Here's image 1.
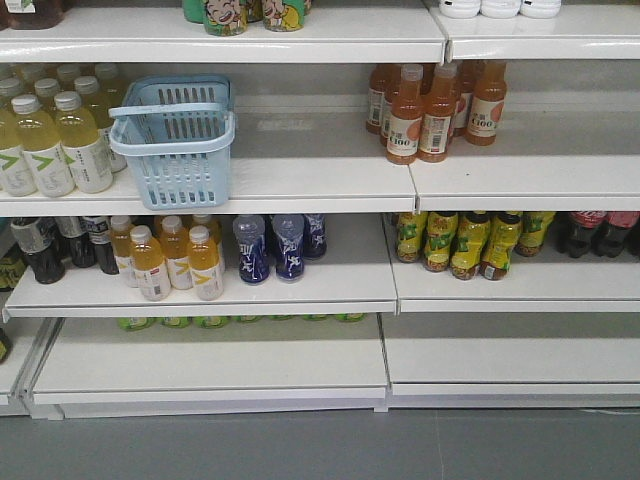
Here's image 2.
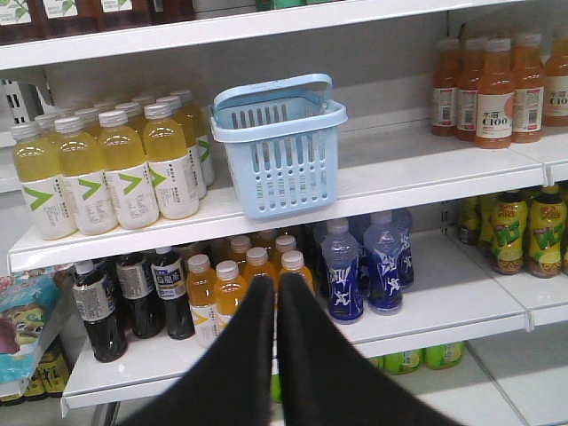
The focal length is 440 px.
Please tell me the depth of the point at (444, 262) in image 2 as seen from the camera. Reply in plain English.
The depth is 40.4 inches.
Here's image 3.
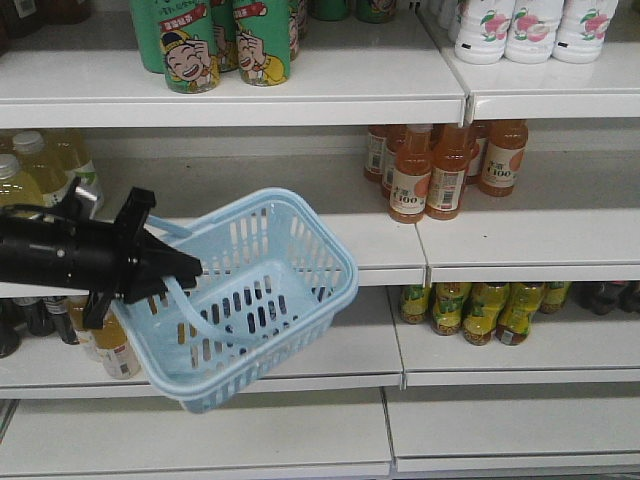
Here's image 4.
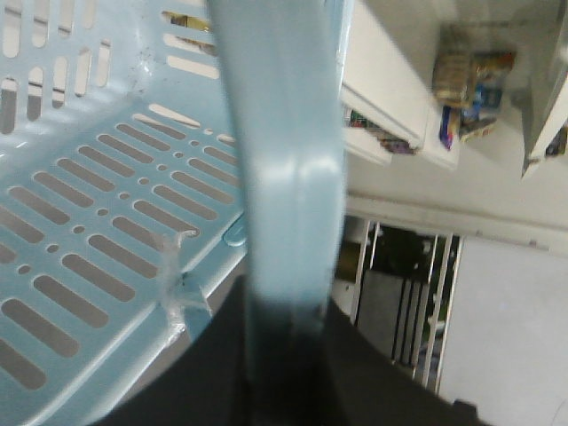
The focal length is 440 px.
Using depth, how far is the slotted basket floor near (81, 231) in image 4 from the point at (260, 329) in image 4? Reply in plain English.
8.8 inches or so.
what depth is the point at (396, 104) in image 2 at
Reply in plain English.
Close to 40.2 inches.
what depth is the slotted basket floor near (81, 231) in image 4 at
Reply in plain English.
The slotted basket floor near (81, 231) in image 4 sits about 10.8 inches away.
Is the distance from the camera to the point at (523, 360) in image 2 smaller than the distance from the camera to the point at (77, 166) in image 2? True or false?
False
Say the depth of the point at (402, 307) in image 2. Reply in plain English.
I'd estimate 35.5 inches.
